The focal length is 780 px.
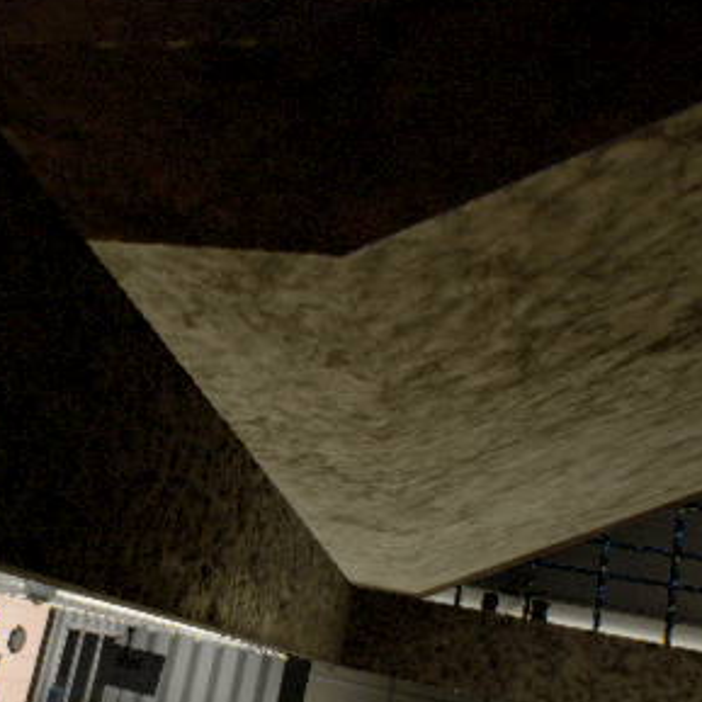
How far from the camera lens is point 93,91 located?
530 mm

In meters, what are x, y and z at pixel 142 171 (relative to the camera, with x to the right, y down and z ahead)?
(-0.16, -0.13, 0.60)

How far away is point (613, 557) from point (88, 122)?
302cm

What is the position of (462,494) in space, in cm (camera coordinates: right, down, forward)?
(22, 30, 160)

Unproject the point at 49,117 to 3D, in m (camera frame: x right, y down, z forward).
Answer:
(-0.22, -0.16, 0.56)

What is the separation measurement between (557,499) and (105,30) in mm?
1747

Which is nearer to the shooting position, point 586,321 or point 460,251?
point 460,251

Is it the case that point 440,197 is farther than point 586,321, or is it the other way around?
point 586,321

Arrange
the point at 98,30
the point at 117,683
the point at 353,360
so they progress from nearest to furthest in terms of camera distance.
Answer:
1. the point at 98,30
2. the point at 353,360
3. the point at 117,683

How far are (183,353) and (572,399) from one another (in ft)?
2.13

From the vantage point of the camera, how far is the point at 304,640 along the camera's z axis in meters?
2.02

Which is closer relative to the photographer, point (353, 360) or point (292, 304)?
point (292, 304)

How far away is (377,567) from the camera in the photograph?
2293mm

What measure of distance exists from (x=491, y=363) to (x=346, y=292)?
0.34 metres

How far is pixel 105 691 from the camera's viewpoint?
19158mm

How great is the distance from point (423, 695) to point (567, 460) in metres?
7.44

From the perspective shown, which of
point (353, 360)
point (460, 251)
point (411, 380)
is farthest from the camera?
point (411, 380)

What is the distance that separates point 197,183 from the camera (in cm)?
61

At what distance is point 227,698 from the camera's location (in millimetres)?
19395

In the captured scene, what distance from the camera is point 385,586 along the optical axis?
270cm

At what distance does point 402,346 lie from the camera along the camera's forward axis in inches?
34.4

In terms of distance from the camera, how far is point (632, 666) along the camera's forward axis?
266 centimetres

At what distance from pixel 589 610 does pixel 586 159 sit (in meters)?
2.84
